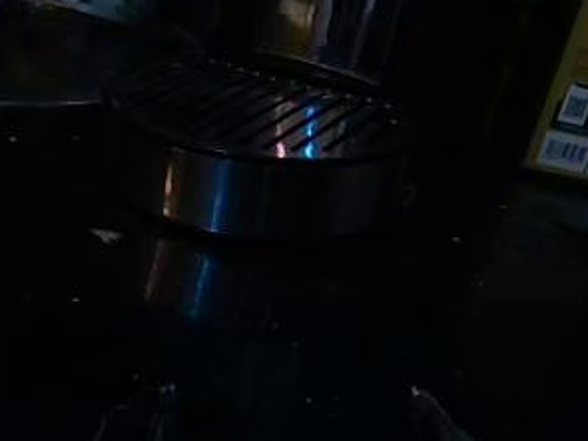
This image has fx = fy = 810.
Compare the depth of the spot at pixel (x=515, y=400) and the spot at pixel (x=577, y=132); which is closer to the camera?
the spot at pixel (x=515, y=400)

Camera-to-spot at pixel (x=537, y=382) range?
~0.256m

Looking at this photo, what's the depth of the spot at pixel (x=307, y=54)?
~0.375m

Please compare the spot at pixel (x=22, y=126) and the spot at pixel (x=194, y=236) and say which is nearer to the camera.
the spot at pixel (x=194, y=236)

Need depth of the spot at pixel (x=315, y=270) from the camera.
~0.295m

